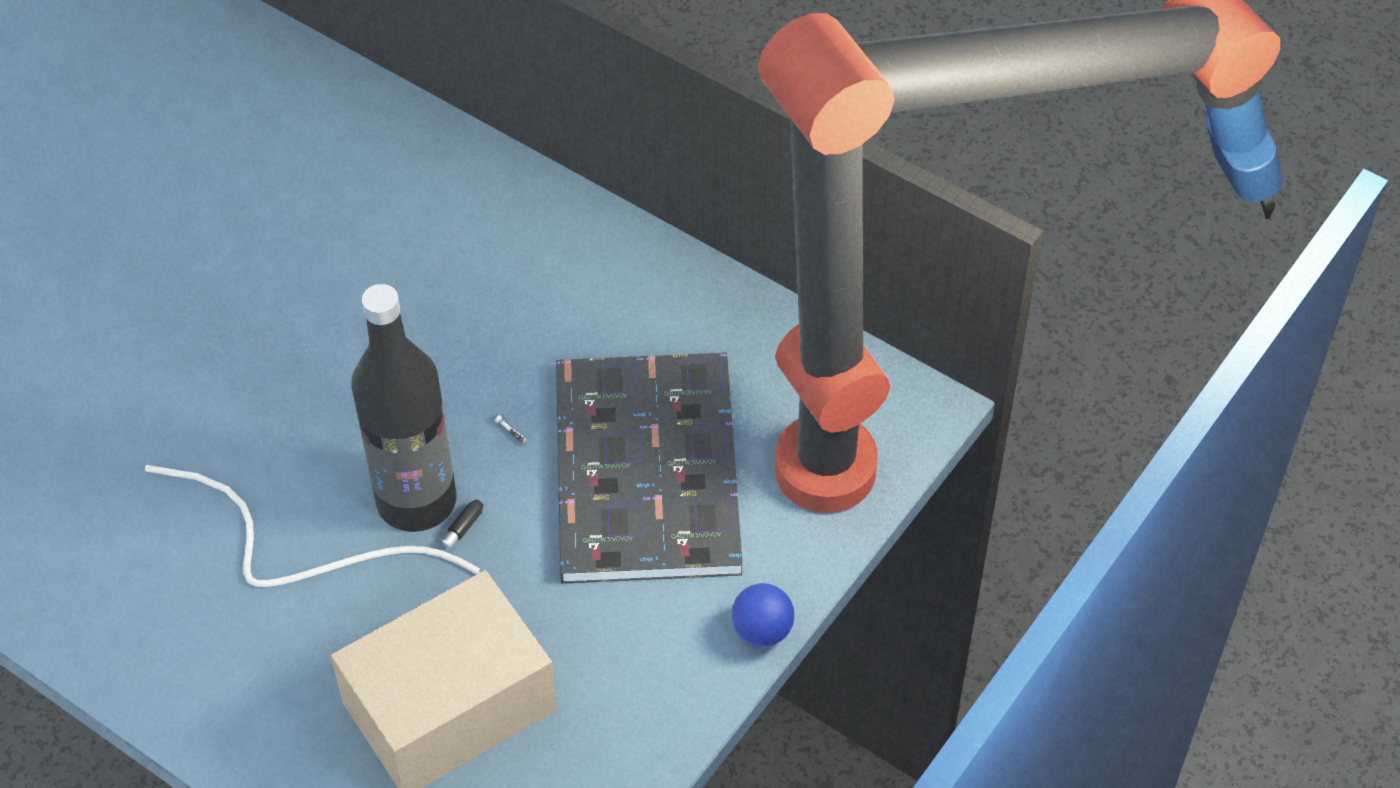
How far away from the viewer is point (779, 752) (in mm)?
2975

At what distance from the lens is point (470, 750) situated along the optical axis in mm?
2042

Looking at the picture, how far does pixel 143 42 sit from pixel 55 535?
63.5 cm

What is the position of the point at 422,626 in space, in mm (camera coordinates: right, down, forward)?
(-239, 200, 2034)

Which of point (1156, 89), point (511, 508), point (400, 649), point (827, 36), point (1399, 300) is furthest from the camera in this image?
point (1156, 89)

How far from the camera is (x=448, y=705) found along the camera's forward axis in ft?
6.526

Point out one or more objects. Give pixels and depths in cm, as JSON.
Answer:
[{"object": "ball", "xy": [762, 615], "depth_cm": 207.9}, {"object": "plug", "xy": [463, 522], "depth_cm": 218.3}]

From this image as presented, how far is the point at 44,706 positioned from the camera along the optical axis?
301.7cm

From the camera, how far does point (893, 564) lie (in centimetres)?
261.4

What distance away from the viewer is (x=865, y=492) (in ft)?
7.223

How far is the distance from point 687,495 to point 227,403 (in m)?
0.461

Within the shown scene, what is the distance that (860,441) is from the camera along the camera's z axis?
7.251ft

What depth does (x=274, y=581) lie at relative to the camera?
2156mm

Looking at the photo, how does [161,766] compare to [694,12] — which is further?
[694,12]

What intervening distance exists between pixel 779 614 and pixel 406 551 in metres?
0.356

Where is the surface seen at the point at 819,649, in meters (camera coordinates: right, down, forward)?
(0.145, 0.310, 2.865)

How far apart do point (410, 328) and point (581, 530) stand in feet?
1.004
